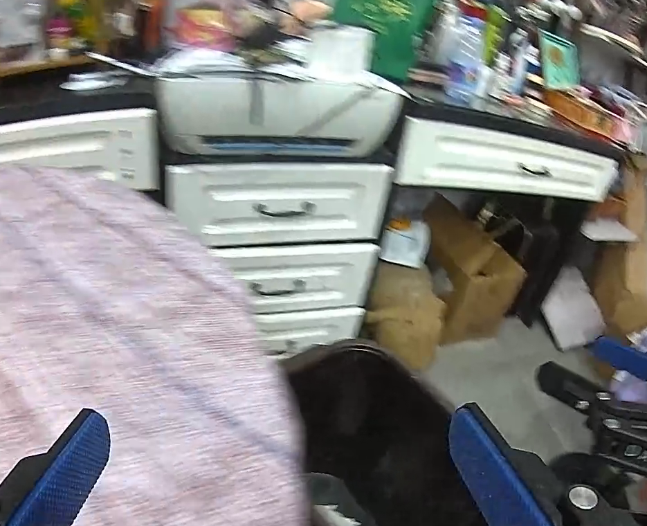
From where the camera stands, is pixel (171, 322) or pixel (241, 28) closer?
pixel (171, 322)
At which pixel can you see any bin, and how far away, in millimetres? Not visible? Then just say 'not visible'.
(424, 407), 465 millimeters
